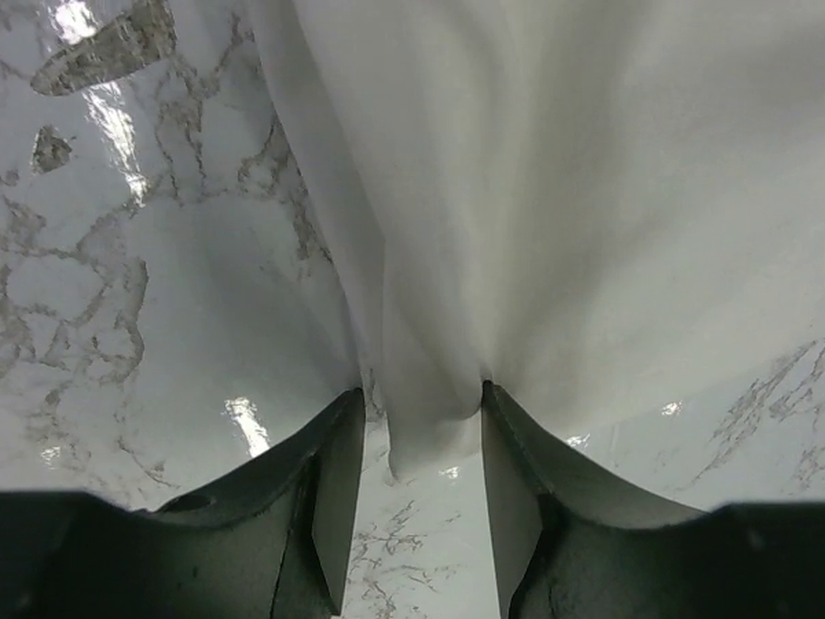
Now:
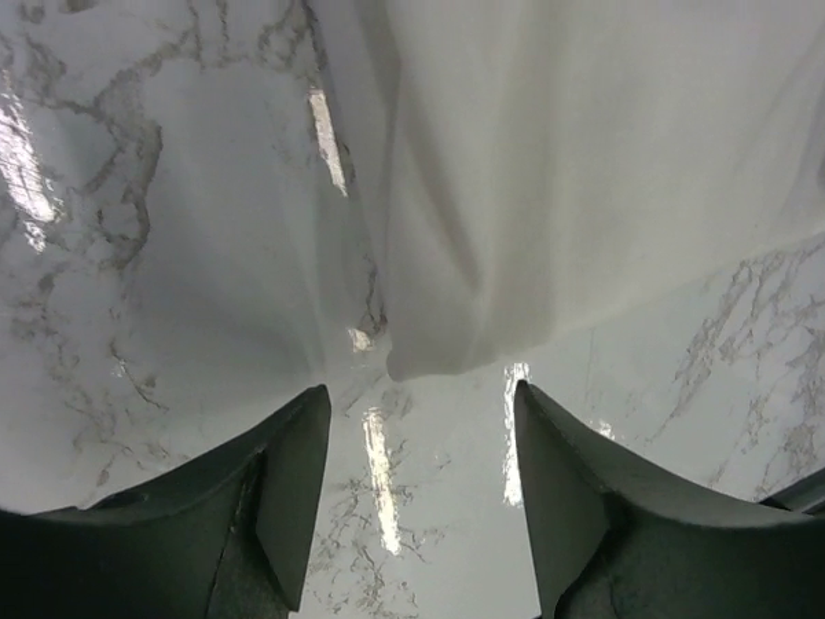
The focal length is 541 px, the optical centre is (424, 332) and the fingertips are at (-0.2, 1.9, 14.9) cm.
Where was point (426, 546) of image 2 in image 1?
[437, 580]
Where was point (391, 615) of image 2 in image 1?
out of view
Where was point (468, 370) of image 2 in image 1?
[472, 450]
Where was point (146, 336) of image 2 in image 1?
[150, 433]
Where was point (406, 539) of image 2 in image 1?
[416, 575]
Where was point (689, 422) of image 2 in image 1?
[728, 473]
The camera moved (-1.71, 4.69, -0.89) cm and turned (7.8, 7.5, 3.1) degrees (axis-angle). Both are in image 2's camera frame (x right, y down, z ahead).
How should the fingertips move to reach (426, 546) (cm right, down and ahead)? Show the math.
Same point in image 1: (437, 580)
Lens distortion: small
Without the rotation = (437, 580) rotated by (-7.8, -7.5, -3.1) degrees = (381, 678)
Parallax in y = 678 - 546 = 132 px
Pixels from centre = 678 - 332 = 346 px
Depth = (focal length × move down - pixels from centre × move ahead) / parallax = (541 × 4.69 - 346 × (-0.89)) / 132 = (2537.29 - (-307.94)) / 132 = 2845.23 / 132 = 21.6 cm
Right of the camera = (x - centre x) × depth / focal length = (426 - 424) × 21.6 / 541 = 0.1 cm
Down from the camera = (y - centre y) × depth / focal length = (546 - 332) × 21.6 / 541 = 8.5 cm
From the fingertips = (right, down, depth) - fingertips = (0.1, 8.5, 21.6) - (-0.2, 1.9, 14.9) = (0.3, 6.6, 6.7) cm
Between the fingers? no
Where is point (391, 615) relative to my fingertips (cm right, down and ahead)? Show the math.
Same point in image 1: out of view, so can't triangulate
Depth by eye ≈ 22.7 cm
Right of the camera = (x - centre x) × depth / focal length = (391 - 424) × 22.7 / 541 = -1.4 cm
Down from the camera = (y - centre y) × depth / focal length = (615 - 332) × 22.7 / 541 = 11.9 cm
From the fingertips = (right, down, depth) - fingertips = (-1.4, 11.9, 22.7) - (-0.2, 1.9, 14.9) = (-1.2, 10.0, 7.8) cm
Between the fingers? no
